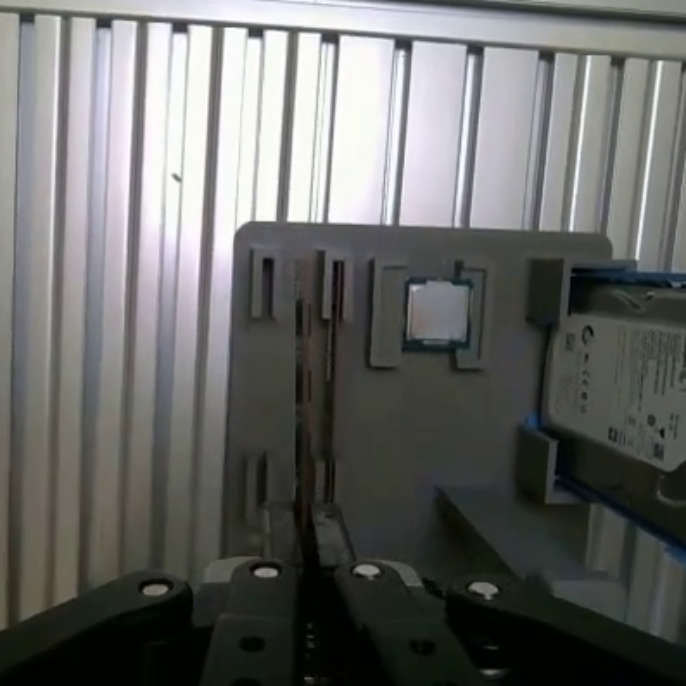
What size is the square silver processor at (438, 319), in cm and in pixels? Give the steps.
True size ≈ 3.4 cm
Edge pixels: (438, 280), (438, 346)
Size in pixels = 346 - 280 = 66 px
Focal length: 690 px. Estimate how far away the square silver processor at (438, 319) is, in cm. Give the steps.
Depth = focal length * true size / size in pixels = 690 * 3.4 / 66 = 35.5 cm
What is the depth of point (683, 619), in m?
0.401
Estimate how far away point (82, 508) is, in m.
0.383
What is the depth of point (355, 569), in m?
0.117
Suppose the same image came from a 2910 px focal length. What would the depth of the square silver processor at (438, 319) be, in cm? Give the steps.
Depth = focal length * true size / size in pixels = 2910 * 3.4 / 66 = 149.9 cm
